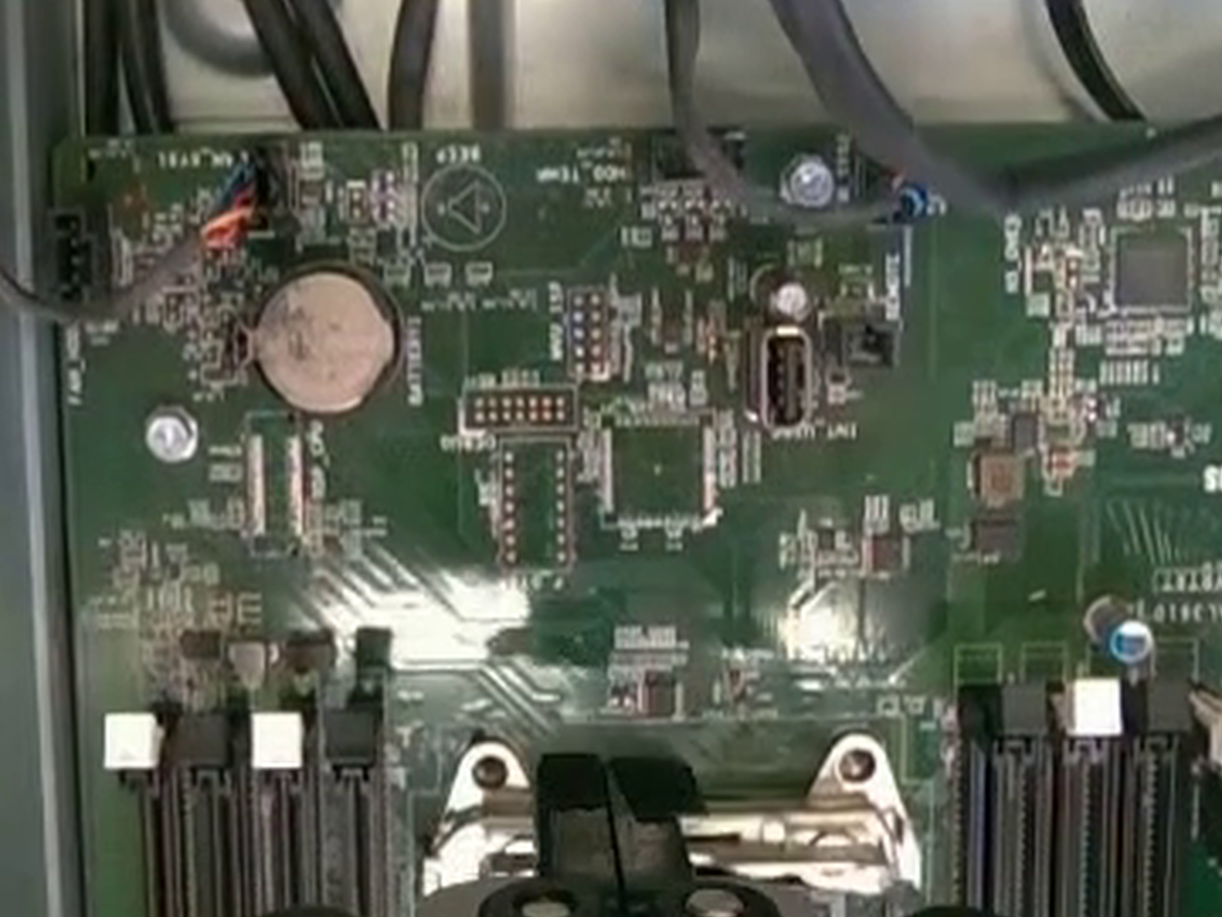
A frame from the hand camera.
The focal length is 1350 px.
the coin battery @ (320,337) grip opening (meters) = 0.021
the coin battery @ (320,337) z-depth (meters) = 0.196
